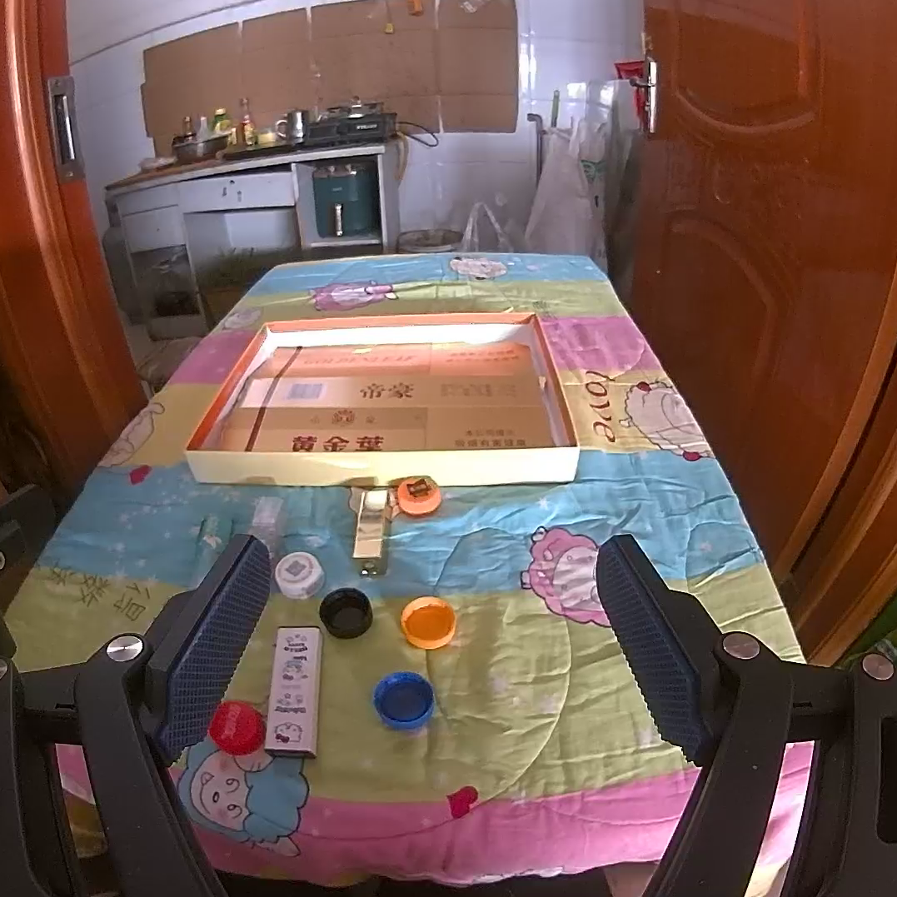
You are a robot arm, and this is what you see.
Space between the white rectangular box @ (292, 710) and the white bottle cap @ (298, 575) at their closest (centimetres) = 3.1
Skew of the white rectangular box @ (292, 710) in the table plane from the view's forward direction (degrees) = 4
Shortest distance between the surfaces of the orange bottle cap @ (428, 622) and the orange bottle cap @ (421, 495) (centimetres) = 7.6
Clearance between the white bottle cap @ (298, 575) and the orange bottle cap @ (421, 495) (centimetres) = 7.3
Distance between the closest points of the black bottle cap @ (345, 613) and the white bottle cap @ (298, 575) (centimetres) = 1.5
